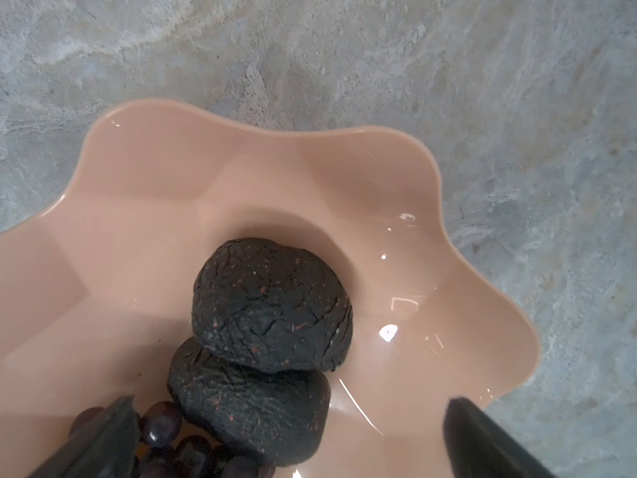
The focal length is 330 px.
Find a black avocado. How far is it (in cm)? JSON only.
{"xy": [272, 308], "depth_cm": 13.5}
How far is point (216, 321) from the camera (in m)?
0.134
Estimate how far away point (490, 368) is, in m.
0.152
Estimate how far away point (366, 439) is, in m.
0.206
